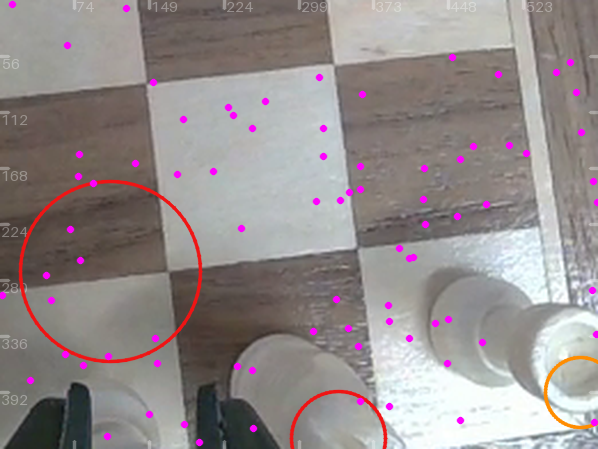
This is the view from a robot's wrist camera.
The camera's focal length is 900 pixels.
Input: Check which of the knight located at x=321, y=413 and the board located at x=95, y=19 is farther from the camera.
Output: The board
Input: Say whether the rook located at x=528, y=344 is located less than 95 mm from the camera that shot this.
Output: No
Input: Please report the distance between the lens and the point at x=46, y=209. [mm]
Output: Approx. 135 mm
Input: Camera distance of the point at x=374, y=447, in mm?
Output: Approx. 110 mm
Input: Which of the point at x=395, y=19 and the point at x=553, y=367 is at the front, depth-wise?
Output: The point at x=553, y=367
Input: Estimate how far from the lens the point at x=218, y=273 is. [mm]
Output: Approx. 141 mm
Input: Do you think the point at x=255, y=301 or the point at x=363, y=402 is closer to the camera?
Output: The point at x=363, y=402
